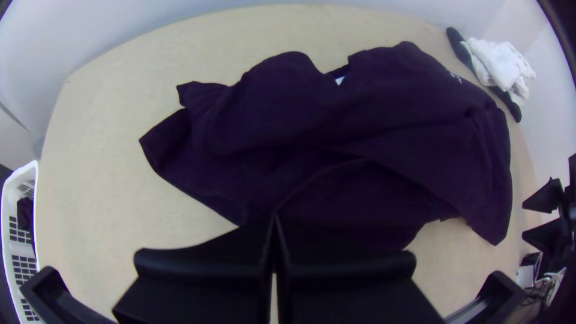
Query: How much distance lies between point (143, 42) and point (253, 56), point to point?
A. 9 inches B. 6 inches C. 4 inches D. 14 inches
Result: A.
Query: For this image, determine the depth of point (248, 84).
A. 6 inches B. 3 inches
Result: A.
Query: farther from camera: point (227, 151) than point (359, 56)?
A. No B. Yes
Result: A.
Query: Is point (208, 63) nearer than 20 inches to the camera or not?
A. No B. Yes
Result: B.
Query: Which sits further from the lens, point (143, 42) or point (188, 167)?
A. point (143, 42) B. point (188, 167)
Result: A.
